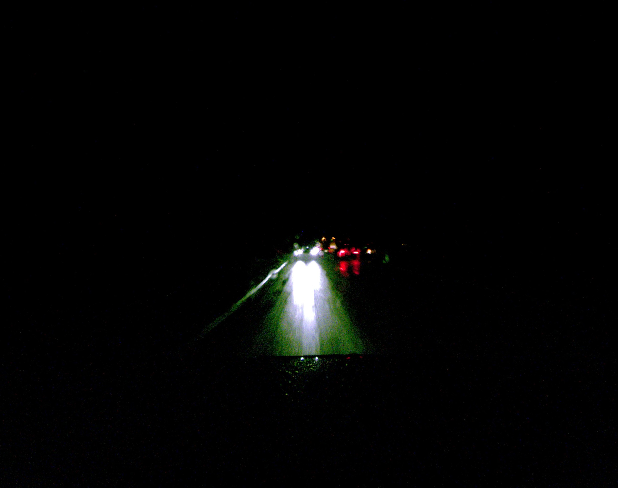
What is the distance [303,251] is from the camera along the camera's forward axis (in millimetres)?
23518

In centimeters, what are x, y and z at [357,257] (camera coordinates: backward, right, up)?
(-1929, 416, -98)

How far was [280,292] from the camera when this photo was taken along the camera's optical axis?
7.77 meters

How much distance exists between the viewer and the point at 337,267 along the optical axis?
15229mm

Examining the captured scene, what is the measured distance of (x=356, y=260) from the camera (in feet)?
70.5

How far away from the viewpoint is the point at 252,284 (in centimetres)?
865

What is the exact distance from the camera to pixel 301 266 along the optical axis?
1681cm

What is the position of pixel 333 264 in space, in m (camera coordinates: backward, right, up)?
(-18.21, 1.99, -1.50)

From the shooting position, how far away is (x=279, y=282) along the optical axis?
983 cm

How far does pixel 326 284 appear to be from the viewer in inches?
357

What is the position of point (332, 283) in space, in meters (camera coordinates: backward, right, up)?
(-9.26, 0.96, -1.57)

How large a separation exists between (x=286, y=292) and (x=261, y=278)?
2897 mm

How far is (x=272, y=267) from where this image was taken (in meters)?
14.5

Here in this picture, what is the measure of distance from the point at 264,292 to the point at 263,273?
4.33 meters
